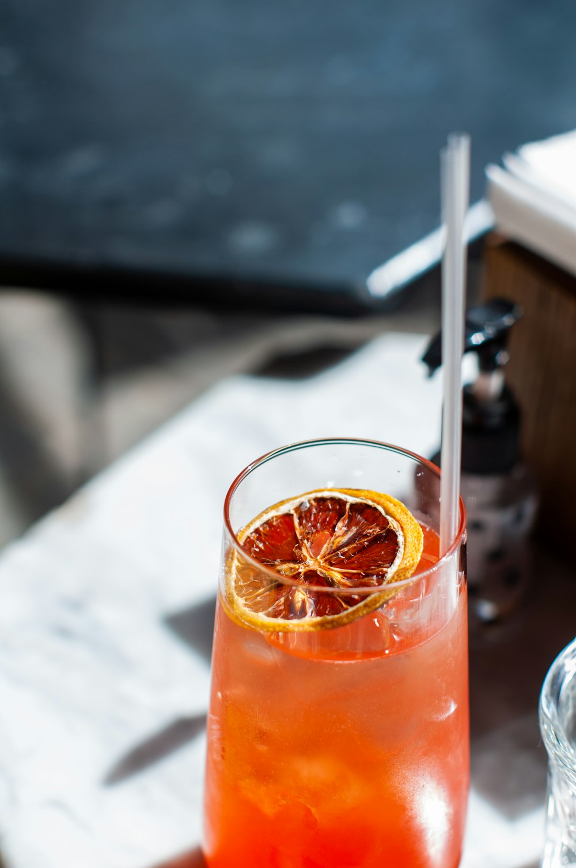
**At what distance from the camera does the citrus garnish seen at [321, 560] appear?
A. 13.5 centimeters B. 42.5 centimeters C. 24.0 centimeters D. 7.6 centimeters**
B. 42.5 centimeters

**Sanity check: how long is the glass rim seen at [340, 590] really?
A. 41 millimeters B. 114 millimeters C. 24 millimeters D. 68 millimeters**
D. 68 millimeters

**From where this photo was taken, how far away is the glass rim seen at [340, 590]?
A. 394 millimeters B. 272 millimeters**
A. 394 millimeters

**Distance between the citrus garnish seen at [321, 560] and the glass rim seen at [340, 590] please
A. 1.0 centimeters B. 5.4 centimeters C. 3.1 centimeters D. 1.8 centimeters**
C. 3.1 centimeters

